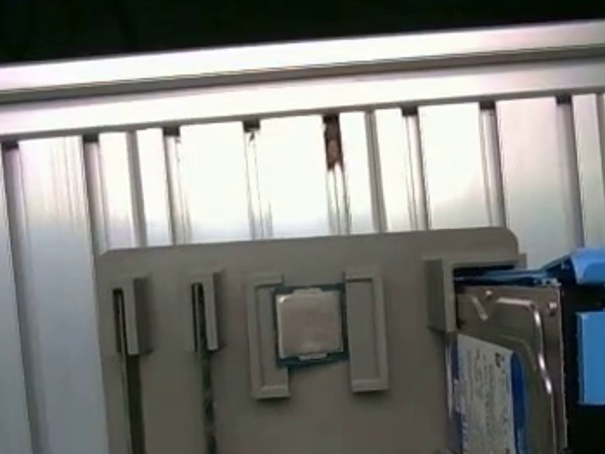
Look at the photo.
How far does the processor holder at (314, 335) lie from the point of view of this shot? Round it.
Approx. 33 centimetres

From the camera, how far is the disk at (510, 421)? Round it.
Approx. 23 centimetres

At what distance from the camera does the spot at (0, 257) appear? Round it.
Approx. 35 centimetres

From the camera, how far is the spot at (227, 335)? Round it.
Approx. 33 centimetres

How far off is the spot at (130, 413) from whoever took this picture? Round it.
Approx. 32 centimetres

